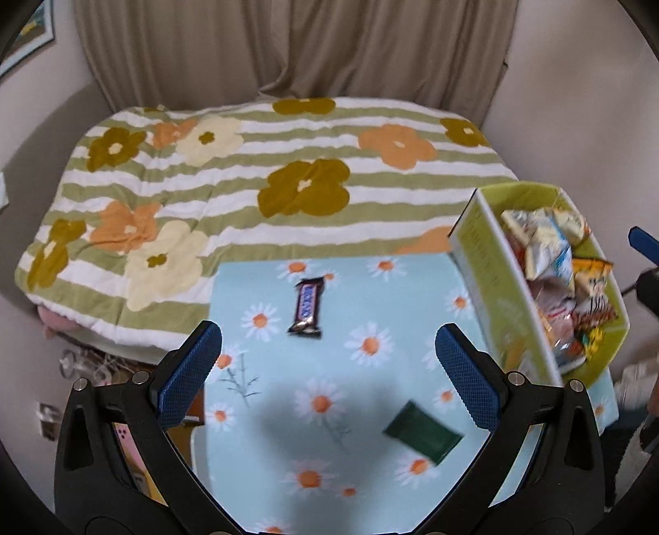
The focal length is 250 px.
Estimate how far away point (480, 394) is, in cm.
6.5
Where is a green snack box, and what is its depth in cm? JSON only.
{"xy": [486, 264], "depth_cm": 30.8}
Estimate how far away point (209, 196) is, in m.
0.727
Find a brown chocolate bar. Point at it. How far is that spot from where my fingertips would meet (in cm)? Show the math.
Where the fingertips would meet: at (329, 319), depth ≈ 13.1 cm
Brown chocolate bar: at (307, 307), depth ≈ 33.4 cm
Ahead = object depth - fingertip depth = 33.4 - 13.1 = 20.3 cm
Right of the fingertips ≈ -2.9 cm
Down from the fingertips ≈ 3.8 cm
Distance = √(ahead² + right² + down²) = √(20.3² + (-2.9)² + 3.8²) = 20.9 cm
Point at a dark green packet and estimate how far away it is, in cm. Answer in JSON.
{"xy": [422, 432], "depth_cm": 25.5}
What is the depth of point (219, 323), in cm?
33.0
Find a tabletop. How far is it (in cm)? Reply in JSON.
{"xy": [412, 288], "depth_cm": 37.6}
